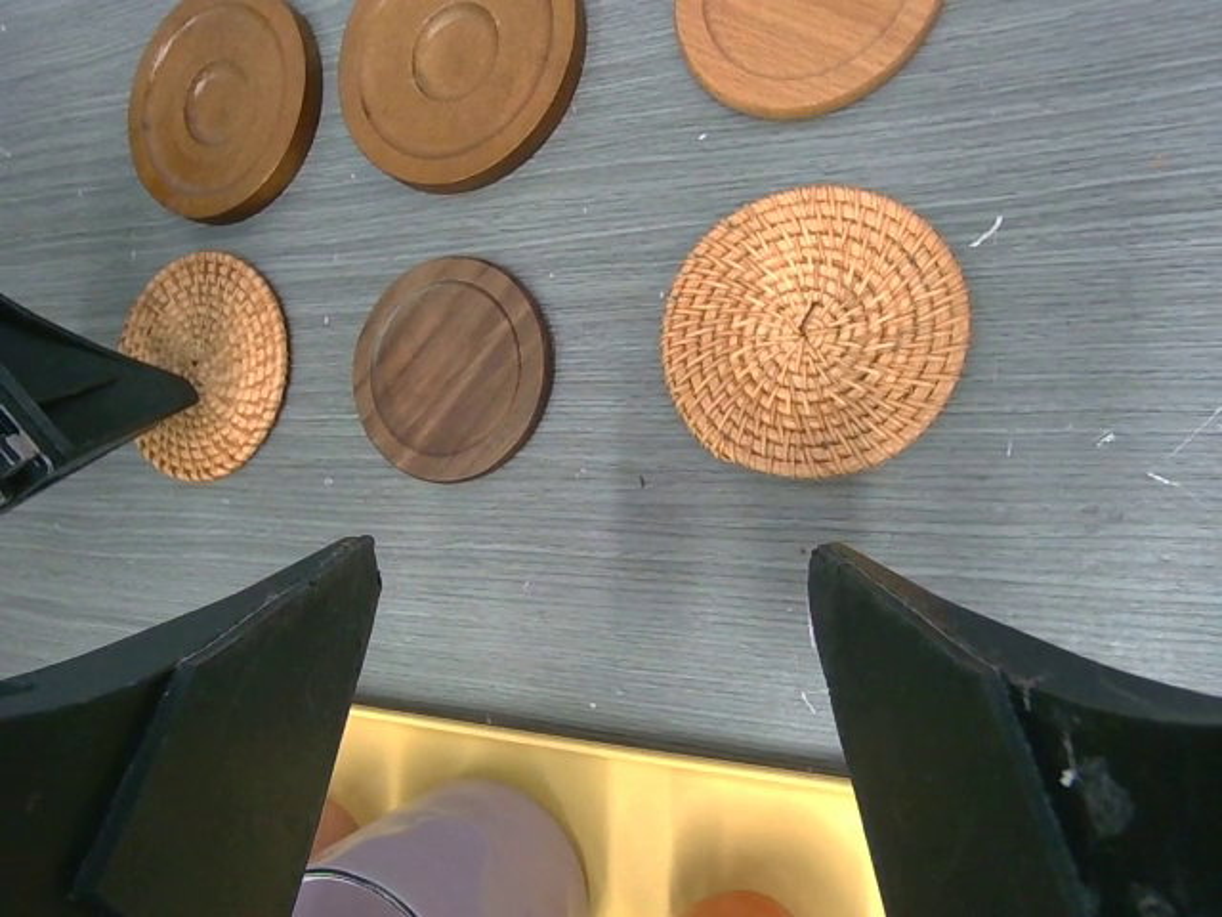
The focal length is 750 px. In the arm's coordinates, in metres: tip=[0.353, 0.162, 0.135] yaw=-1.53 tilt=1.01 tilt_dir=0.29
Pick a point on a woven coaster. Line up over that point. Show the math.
Woven coaster: at (816, 323)
Going straight down, the gripper lands at: (720, 546)
Offset right in the picture ≈ 0.035 m
Offset up in the picture ≈ 0.073 m
Picture right, in the arm's axes = (cos(yaw), sin(yaw)) = (cos(-1.53), sin(-1.53)) = (0.041, -0.999)
Picture up, in the arm's axes = (-sin(yaw), cos(yaw)) = (0.999, 0.041)
Move = offset right * picture right + offset up * picture up = 0.035 * (0.041, -0.999) + 0.073 * (0.999, 0.041) = (0.074, -0.032) m
Target = tip + move = (0.353, 0.162) + (0.074, -0.032) = (0.427, 0.130) m
Distance to move = sqrt(0.074^2 + (-0.032)^2) = 0.081 m
Lined up to begin with (within 0.02 m)? 0.081 >= 0.02, so no
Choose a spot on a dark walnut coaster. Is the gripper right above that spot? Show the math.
Dark walnut coaster: at (451, 371)
Going straight down, the gripper lands at: (720, 546)
Offset right in the picture ≈ -0.103 m
Offset up in the picture ≈ 0.067 m
Picture right, in the arm's axes = (cos(yaw), sin(yaw)) = (cos(-1.53), sin(-1.53)) = (0.041, -0.999)
Picture up, in the arm's axes = (-sin(yaw), cos(yaw)) = (0.999, 0.041)
Move = offset right * picture right + offset up * picture up = -0.103 * (0.041, -0.999) + 0.067 * (0.999, 0.041) = (0.063, 0.106) m
Target = tip + move = (0.353, 0.162) + (0.063, 0.106) = (0.416, 0.268) m
Distance to move = sqrt(0.063^2 + 0.106^2) = 0.123 m
Lined up (within 0.02 m)? 0.123 >= 0.02, so no
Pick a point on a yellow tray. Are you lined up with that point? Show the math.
Yellow tray: at (673, 830)
Going straight down, the gripper lands at: (720, 546)
Offset right in the picture ≈ -0.018 m
Offset up in the picture ≈ -0.098 m
Picture right, in the arm's axes = (cos(yaw), sin(yaw)) = (cos(-1.53), sin(-1.53)) = (0.041, -0.999)
Picture up, in the arm's axes = (-sin(yaw), cos(yaw)) = (0.999, 0.041)
Move = offset right * picture right + offset up * picture up = -0.018 * (0.041, -0.999) + (-0.098) * (0.999, 0.041) = (-0.099, 0.014) m
Target = tip + move = (0.353, 0.162) + (-0.099, 0.014) = (0.254, 0.176) m
Distance to move = sqrt((-0.099)^2 + 0.014^2) = 0.100 m
Lined up (within 0.02 m)? 0.100 >= 0.02, so no
